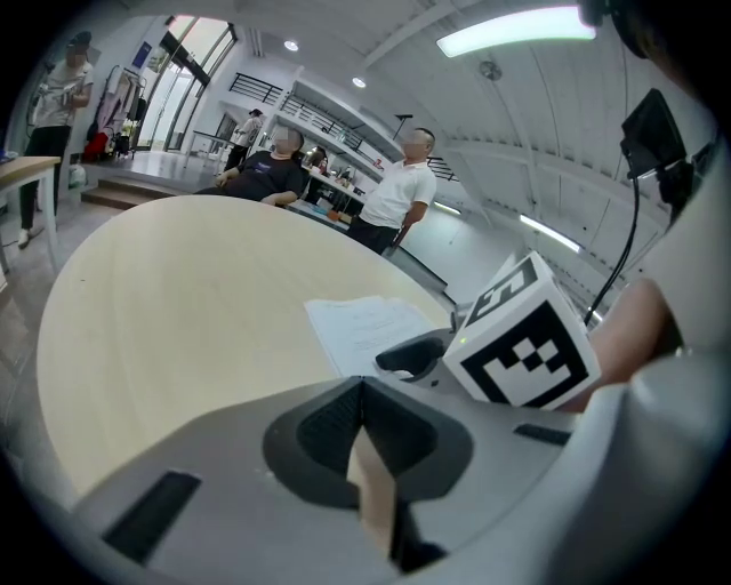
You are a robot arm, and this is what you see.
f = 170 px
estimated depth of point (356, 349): 238 mm
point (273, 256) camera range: 330 mm
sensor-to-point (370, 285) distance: 468 mm
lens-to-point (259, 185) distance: 1085 mm
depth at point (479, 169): 2589 mm
